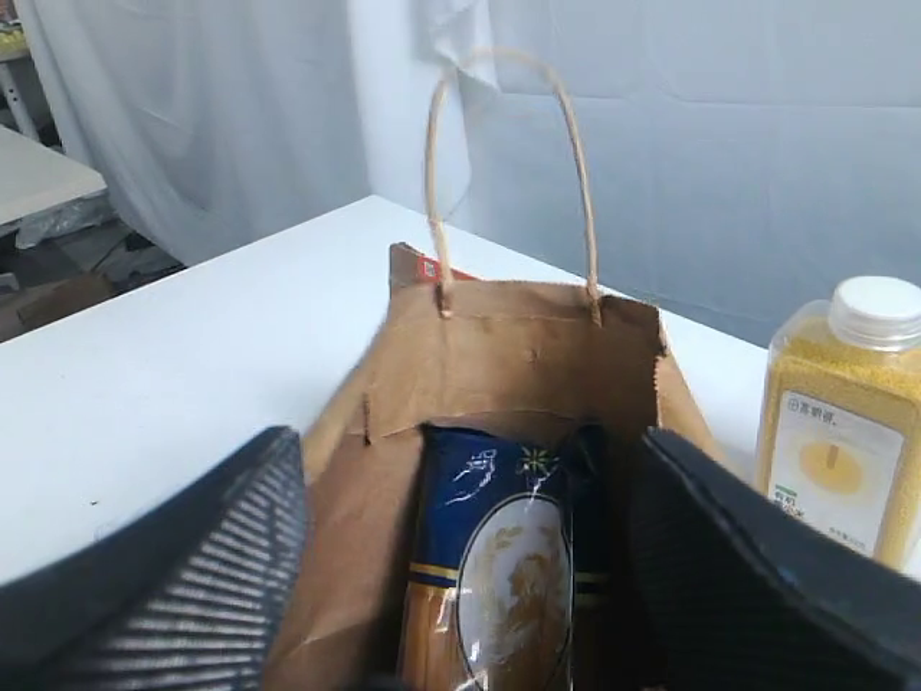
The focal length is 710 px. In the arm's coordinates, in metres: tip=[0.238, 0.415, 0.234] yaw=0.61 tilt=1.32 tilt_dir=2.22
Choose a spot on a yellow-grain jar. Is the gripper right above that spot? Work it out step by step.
Yellow-grain jar: pixel (842, 419)
Spot straight below the gripper: below the picture
Error right in the picture ≈ 0.173 m
Error up in the picture ≈ 0.189 m
Picture right, in the arm's axes = (cos(yaw), sin(yaw)) = (cos(0.61), sin(0.61)) = (0.820, 0.573)
Picture up, in the arm's axes = (-sin(yaw), cos(yaw)) = (-0.573, 0.820)
Move = error right × picture right + error up × picture up = 0.173 × (0.820, 0.573) + 0.189 × (-0.573, 0.820) = (0.034, 0.254) m
Goal = tip + move = (0.238, 0.415) + (0.034, 0.254) = (0.272, 0.669) m
Length of the move = √(0.034² + 0.254²) = 0.256 m
Lined up (within 0.02 m)? 0.256 ≥ 0.02, so no
